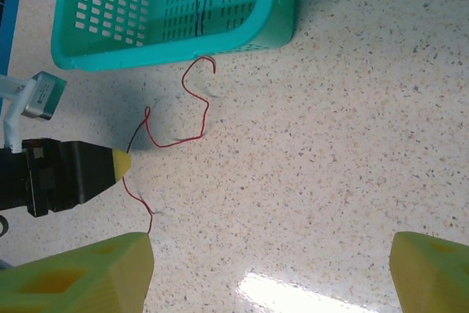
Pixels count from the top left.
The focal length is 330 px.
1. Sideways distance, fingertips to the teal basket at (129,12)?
16.6 centimetres to the left
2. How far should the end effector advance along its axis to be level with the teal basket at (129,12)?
33.7 centimetres
